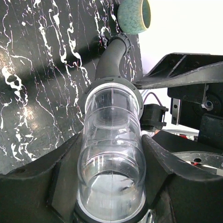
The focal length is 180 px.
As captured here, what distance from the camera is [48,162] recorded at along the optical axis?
0.281ft

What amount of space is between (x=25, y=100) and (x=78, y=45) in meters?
0.190

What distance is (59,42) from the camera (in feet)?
1.242

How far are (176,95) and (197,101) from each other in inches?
1.10

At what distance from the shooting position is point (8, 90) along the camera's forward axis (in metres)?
0.293

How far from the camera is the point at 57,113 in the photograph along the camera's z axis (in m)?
0.388

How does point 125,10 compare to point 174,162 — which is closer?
point 174,162

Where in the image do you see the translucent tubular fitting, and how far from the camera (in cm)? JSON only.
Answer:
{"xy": [112, 139], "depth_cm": 11.9}

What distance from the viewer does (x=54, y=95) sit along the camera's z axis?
1.241 feet

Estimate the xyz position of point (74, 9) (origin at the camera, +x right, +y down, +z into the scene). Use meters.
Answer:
(-0.083, -0.231, 0.410)

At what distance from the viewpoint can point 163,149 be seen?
0.348 feet

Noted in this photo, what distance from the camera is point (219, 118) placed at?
218 mm

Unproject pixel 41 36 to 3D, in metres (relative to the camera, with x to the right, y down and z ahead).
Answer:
(-0.132, -0.141, 0.340)

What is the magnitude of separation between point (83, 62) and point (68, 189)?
393 mm

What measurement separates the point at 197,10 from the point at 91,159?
730 mm

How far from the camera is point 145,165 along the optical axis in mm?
114

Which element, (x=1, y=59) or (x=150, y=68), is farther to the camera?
(x=150, y=68)
